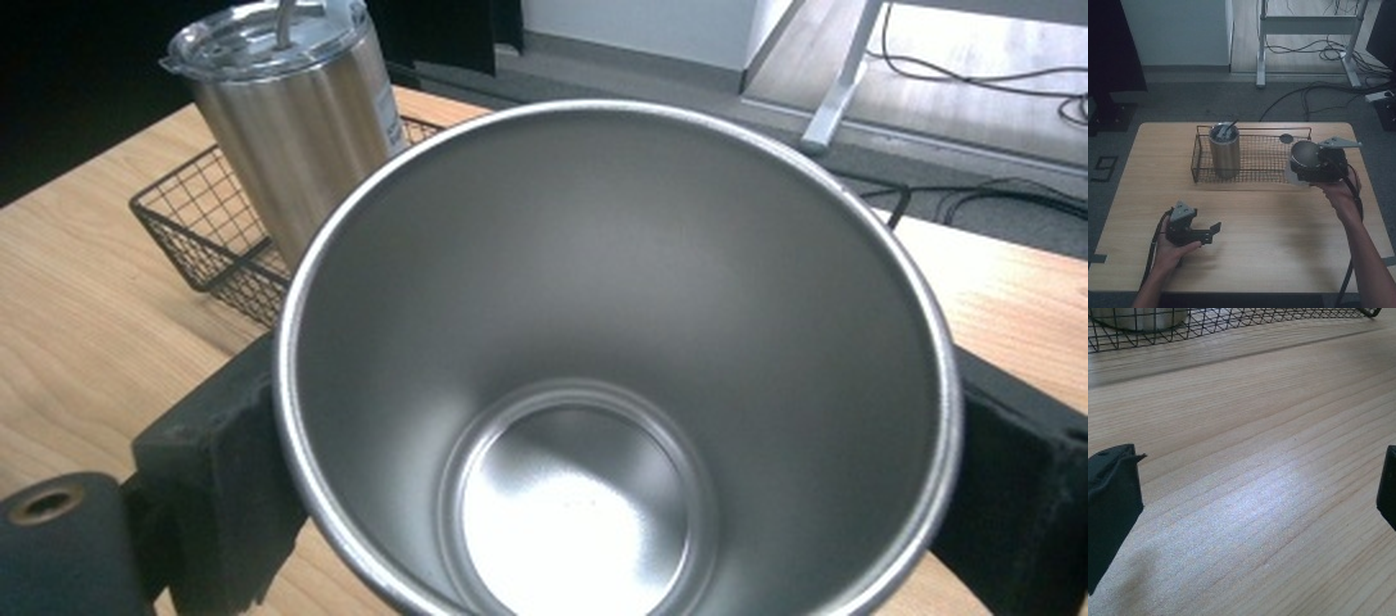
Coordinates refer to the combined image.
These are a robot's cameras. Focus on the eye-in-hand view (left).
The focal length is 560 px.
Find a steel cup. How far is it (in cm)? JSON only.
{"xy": [617, 374], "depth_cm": 11.4}
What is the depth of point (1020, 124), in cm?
152.1
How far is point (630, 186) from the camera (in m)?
0.094
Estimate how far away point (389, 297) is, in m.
0.086
